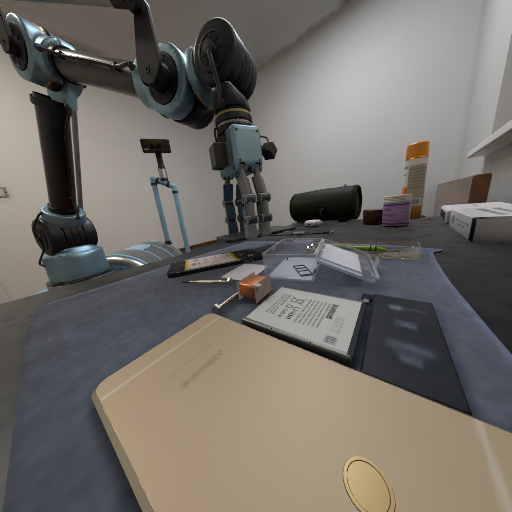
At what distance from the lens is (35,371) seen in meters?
0.11

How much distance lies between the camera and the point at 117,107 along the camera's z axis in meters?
2.04

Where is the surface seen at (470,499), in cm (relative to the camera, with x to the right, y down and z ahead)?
(5.4, 6.2, 4.6)

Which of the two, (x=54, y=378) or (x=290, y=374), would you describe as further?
(x=54, y=378)

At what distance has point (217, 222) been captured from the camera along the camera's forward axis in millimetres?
3202

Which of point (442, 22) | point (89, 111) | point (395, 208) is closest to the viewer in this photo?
point (395, 208)

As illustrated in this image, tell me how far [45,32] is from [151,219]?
85.92 inches

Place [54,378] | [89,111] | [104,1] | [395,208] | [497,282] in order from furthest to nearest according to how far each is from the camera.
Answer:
[89,111] > [395,208] > [104,1] > [497,282] > [54,378]

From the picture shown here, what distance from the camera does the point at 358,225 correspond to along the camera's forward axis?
1.831ft

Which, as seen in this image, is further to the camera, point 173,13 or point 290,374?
point 173,13

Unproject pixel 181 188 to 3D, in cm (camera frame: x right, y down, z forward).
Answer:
(-110.1, -99.7, 266.5)

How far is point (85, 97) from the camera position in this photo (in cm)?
184.1

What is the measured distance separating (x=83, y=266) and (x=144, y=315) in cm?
71.0

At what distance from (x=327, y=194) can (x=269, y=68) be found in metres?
2.64

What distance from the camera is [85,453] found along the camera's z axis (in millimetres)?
70

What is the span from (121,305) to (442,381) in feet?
0.83

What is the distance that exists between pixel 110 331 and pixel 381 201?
2.33 metres

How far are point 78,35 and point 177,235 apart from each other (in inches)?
81.43

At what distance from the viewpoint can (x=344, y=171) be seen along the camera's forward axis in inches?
79.53

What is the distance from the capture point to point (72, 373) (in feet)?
0.36

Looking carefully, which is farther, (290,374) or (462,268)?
(462,268)

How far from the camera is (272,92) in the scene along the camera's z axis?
2.31m

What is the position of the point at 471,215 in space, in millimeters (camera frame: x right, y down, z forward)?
(357, -67, 299)
